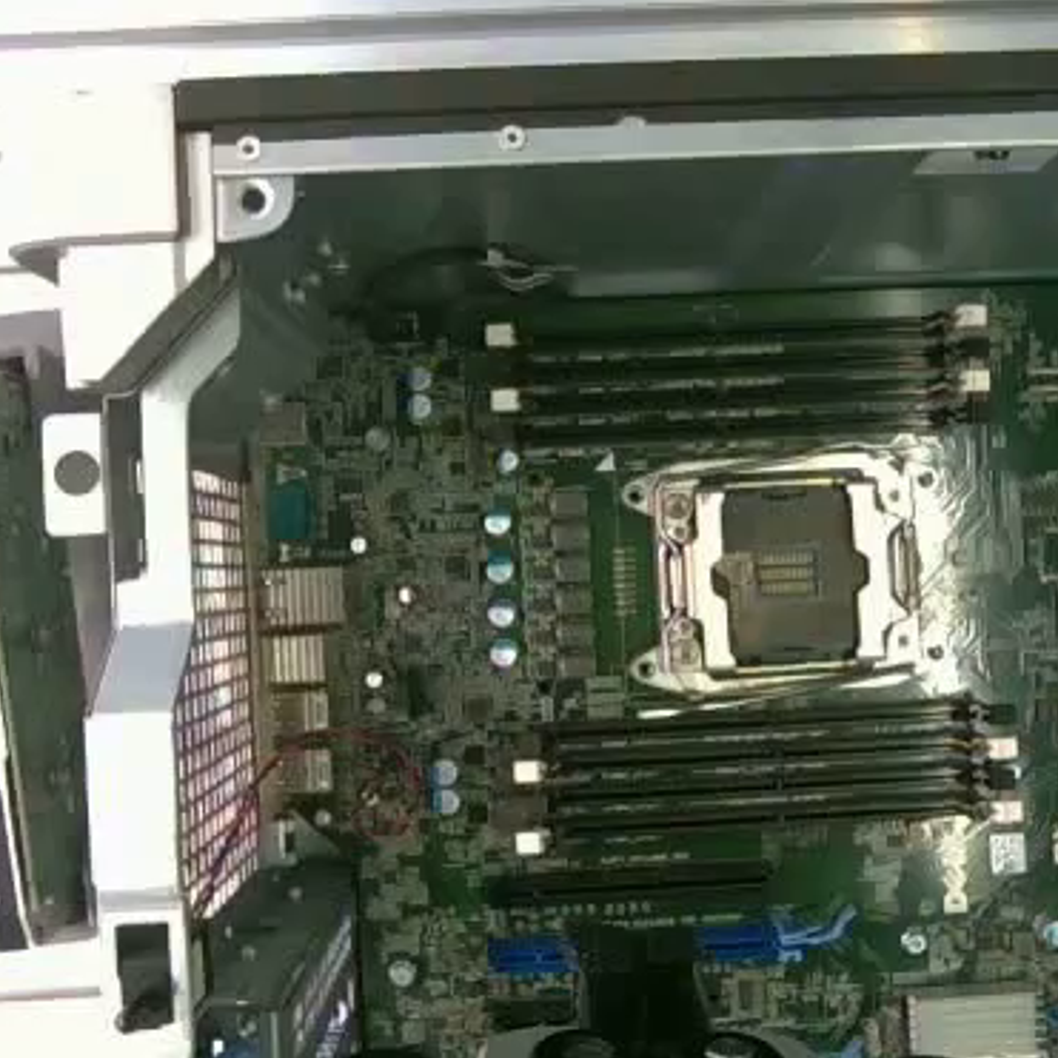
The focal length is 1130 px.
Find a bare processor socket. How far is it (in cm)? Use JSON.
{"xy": [779, 568], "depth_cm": 36.0}
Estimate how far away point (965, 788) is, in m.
0.360
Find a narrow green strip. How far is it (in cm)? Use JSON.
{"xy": [1, 623], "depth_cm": 29.6}
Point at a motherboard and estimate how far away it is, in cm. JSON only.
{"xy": [1010, 511], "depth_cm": 36.6}
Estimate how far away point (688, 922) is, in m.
0.358
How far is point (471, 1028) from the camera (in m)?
0.358
